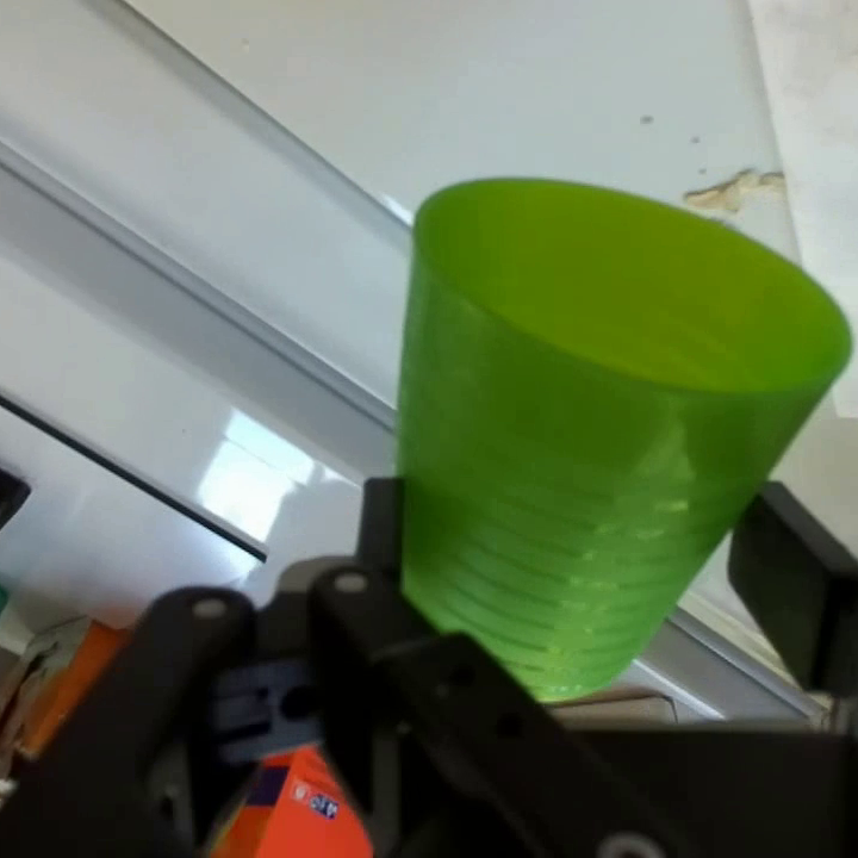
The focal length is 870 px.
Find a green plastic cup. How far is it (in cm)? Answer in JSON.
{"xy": [600, 474], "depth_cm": 12.7}
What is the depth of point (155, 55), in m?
0.277
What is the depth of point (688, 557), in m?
0.146
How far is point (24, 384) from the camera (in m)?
0.477
